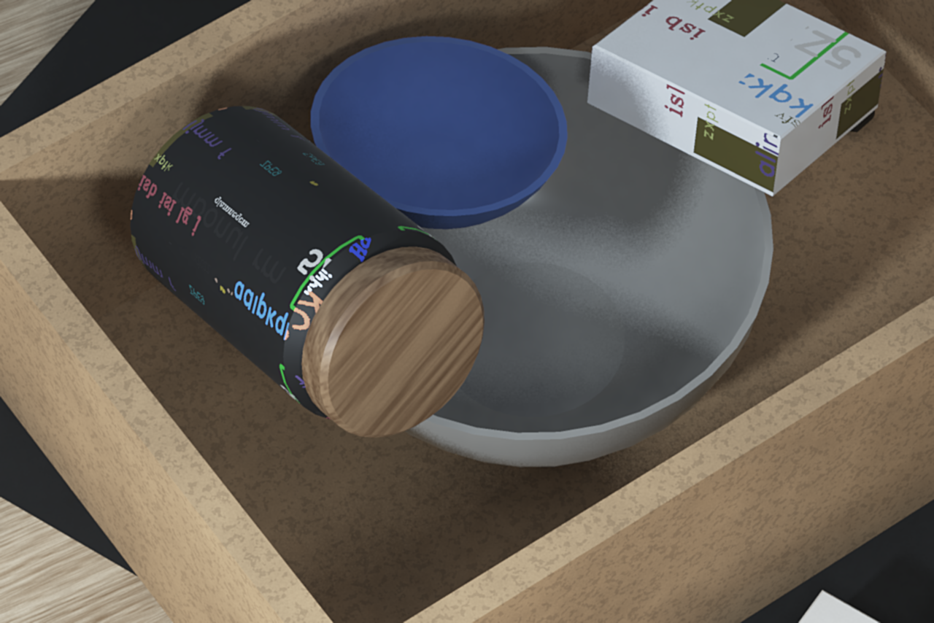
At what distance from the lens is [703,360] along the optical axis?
1448 mm

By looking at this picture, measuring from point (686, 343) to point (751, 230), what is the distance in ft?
0.169

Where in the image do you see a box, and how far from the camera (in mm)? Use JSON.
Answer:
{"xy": [738, 83], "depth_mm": 1421}

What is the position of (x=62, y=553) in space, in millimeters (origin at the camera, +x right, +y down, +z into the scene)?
(-149, 89, 1440)

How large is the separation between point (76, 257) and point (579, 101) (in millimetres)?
200

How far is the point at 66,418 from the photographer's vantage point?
1403mm

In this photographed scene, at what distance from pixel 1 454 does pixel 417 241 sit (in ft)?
0.735

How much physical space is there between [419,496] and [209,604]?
11.8 cm

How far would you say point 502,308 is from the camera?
4.887 feet

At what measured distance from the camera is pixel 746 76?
1.425 meters

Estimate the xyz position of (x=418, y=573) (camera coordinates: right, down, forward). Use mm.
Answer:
(-18, 96, 1430)

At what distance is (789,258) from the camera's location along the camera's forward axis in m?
1.506

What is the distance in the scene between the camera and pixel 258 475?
1.454 metres

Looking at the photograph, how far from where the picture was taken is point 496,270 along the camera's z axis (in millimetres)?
1500

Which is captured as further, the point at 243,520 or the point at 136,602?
the point at 136,602

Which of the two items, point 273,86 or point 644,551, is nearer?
point 644,551

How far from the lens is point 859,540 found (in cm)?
143.3
